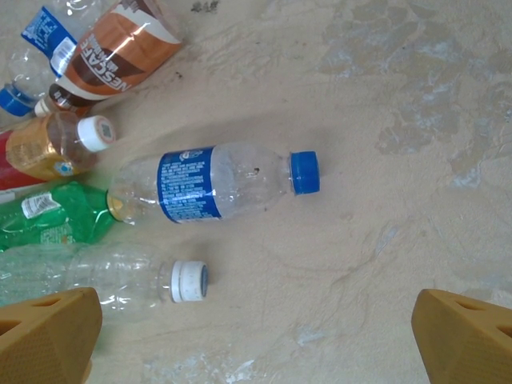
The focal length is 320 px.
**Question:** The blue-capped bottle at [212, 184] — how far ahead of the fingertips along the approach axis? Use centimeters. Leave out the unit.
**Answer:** 12.5

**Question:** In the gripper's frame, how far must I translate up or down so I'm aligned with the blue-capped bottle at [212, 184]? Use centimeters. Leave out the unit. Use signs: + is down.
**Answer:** 2.1

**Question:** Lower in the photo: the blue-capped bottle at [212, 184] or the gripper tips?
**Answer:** The gripper tips

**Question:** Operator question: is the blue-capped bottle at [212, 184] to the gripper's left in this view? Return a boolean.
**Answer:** True

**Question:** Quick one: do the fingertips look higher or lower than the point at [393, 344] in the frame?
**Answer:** Higher

